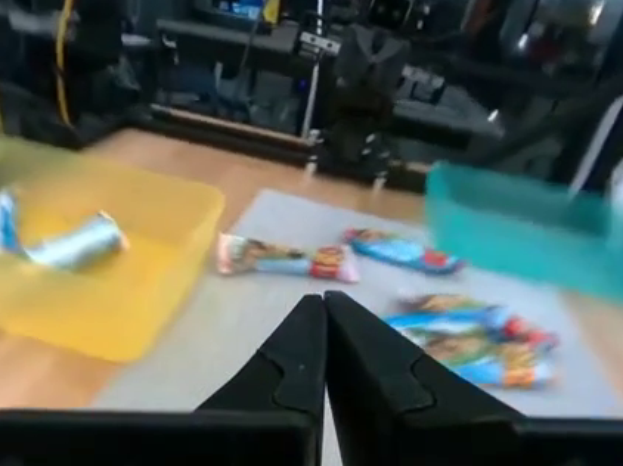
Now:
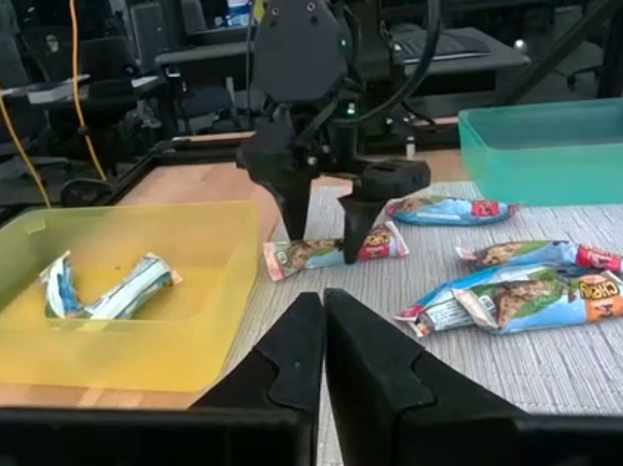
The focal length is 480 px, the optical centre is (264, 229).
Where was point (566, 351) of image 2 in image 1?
hidden
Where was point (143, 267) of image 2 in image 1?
[94, 225]
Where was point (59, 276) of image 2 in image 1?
[3, 210]
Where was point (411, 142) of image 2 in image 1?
[381, 177]
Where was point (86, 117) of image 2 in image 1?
[66, 57]
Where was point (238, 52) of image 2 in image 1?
[240, 41]
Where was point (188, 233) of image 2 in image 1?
[148, 203]
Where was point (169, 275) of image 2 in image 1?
[118, 239]
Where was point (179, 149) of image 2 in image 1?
[157, 118]
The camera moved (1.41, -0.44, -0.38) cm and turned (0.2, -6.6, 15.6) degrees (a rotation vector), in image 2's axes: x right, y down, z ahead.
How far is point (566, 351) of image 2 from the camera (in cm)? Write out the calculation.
Match in image 1: hidden, so can't triangulate
Estimated depth ≈ 32.7 cm
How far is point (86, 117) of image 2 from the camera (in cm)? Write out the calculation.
Match in image 1: (66, 57)
Lens distortion: small
Corrected for the turn = (66, 57) rotated by (-0.2, 6.6, -15.6) degrees = (91, 116)
Parallax in x = 91 − 86 = 5 px, too small to triangulate
Estimated depth ≈ 206.6 cm
